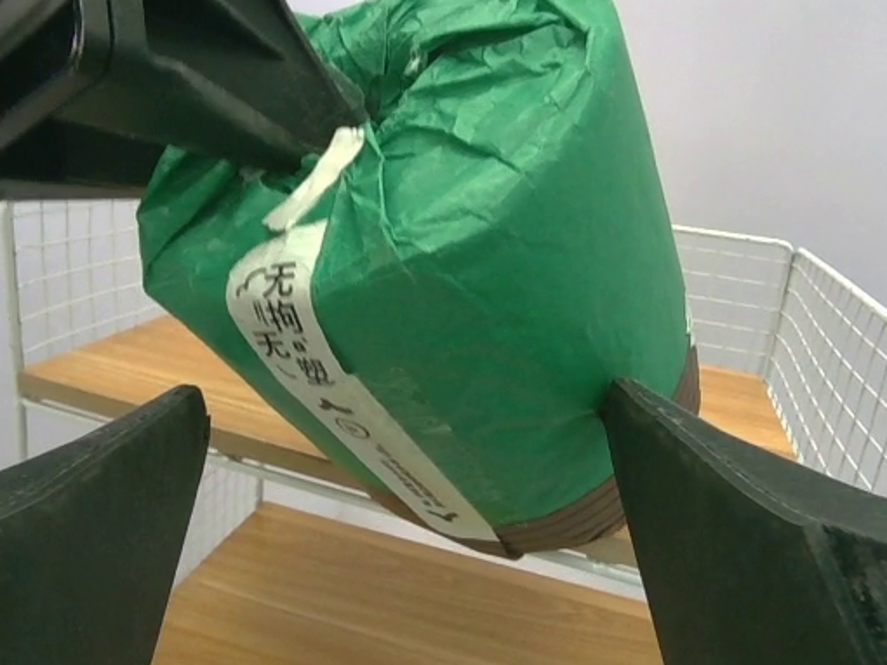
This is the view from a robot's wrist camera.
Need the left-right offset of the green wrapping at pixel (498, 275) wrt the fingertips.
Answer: 1.7 cm to the right to line up with the green wrapping at pixel (498, 275).
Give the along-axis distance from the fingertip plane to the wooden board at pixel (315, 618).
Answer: 3.2 cm forward.
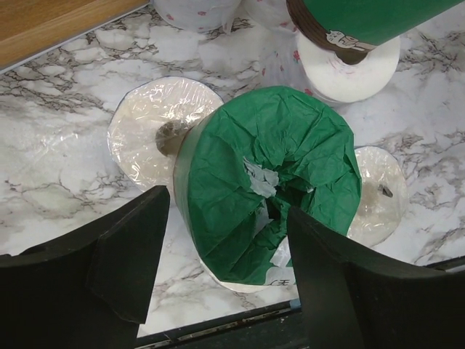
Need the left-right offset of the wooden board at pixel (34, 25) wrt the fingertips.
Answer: 20.1 cm to the left to line up with the wooden board at pixel (34, 25).
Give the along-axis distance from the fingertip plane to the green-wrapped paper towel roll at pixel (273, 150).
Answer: 2.5 cm forward.
